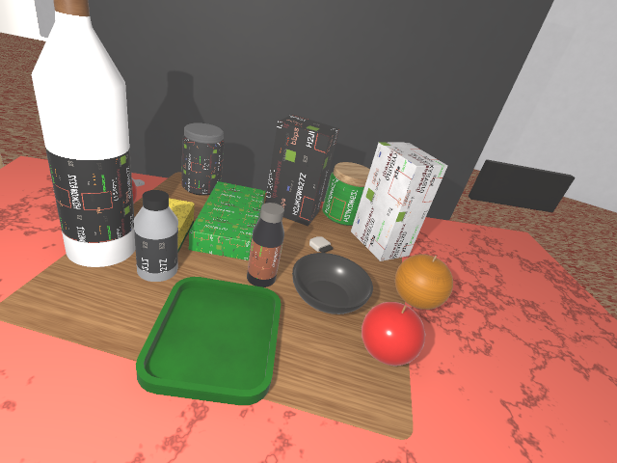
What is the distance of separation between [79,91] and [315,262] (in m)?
0.361

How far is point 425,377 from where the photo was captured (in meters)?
0.446

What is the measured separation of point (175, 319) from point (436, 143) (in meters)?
0.913

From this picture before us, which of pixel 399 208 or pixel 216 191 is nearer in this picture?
pixel 399 208

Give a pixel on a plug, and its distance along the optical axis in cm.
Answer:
(320, 244), 62.4 cm

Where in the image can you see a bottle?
[86,139]

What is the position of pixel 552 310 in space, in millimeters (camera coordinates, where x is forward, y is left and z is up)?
(618, -415, -133)

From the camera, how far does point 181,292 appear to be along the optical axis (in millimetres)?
478

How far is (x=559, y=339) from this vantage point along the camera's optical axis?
558mm

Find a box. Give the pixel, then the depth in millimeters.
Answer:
(396,199), 584 millimeters

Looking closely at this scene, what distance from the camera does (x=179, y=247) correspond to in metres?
0.551

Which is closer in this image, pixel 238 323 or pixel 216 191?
pixel 238 323

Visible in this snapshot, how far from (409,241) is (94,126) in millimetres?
496

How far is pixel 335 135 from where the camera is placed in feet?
2.094

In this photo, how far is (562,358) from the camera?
0.523 metres

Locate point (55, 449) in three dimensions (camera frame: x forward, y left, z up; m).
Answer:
(0.306, 0.212, -0.183)

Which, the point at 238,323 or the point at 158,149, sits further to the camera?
the point at 158,149

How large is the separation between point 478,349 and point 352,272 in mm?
203

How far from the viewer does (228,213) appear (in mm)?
600

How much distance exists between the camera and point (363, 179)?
2.185 ft
